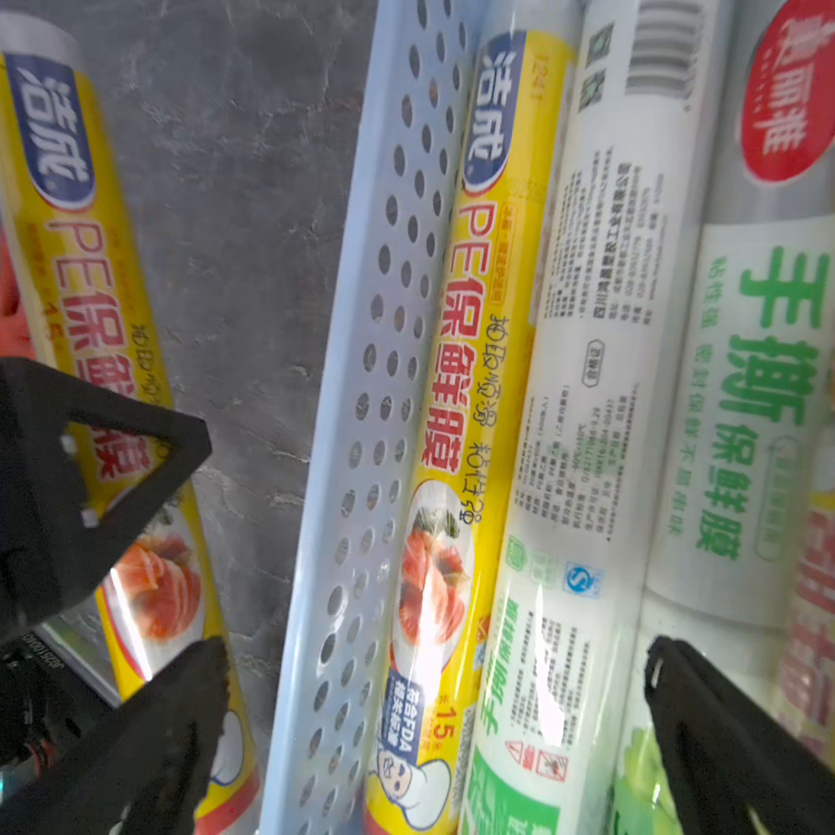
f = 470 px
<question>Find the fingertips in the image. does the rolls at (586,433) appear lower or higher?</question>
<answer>higher</answer>
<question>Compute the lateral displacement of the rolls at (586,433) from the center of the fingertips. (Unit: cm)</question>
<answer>right: 4.2 centimetres</answer>
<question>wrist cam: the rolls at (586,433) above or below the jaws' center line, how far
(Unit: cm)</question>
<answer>up: 1.8 centimetres</answer>
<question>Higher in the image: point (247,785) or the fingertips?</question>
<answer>the fingertips</answer>
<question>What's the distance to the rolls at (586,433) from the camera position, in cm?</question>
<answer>14.2 centimetres</answer>
